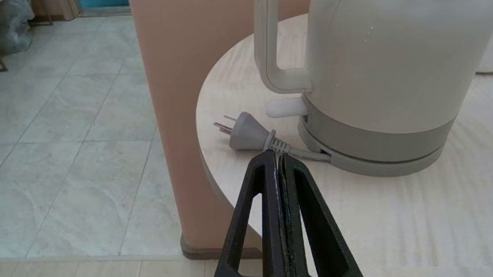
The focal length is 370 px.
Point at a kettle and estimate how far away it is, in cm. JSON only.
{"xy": [399, 29], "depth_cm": 25.1}
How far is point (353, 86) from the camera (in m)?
0.287
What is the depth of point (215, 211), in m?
1.051
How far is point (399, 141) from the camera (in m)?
0.304
